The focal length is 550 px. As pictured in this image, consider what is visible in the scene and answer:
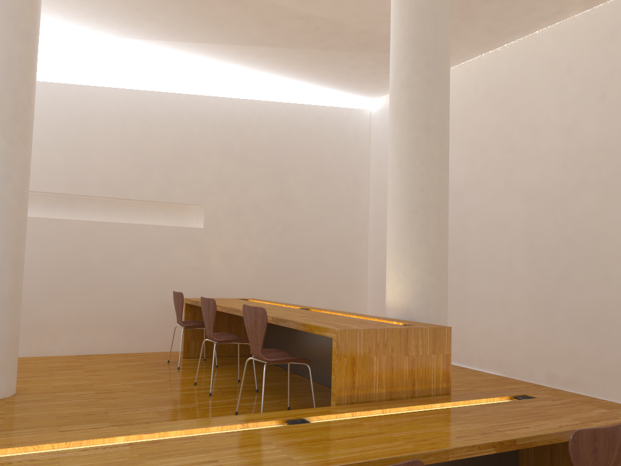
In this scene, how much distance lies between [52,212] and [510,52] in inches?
192

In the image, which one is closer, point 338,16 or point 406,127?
point 406,127

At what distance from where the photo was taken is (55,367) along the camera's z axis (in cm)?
488

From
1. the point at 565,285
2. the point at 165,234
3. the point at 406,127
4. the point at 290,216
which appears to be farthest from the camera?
the point at 290,216

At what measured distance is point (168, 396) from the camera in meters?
3.88

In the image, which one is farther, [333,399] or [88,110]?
[88,110]

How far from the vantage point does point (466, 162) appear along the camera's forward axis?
18.6 feet

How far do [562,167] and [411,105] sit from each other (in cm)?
172

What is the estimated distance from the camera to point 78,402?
3.63 m

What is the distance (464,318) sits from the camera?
5.57 metres

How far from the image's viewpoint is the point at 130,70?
6108 millimetres

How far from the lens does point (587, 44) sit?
14.7 ft

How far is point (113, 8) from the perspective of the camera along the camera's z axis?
4961 millimetres

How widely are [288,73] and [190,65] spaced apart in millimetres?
1135

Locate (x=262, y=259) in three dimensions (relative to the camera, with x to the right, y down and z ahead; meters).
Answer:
(-0.58, 0.32, 6.57)

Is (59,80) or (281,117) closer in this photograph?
(59,80)

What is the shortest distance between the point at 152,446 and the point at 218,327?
12.2ft

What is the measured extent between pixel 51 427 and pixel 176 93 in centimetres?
414

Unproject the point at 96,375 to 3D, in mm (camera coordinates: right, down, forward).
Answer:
(-1784, 1186, 4565)

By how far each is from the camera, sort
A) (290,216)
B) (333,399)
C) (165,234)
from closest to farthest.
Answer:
(333,399) → (165,234) → (290,216)

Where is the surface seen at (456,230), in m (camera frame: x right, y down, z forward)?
(1.54, -0.03, 5.75)

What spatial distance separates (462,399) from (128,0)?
4.23m

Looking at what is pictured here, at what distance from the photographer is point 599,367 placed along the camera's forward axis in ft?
13.9
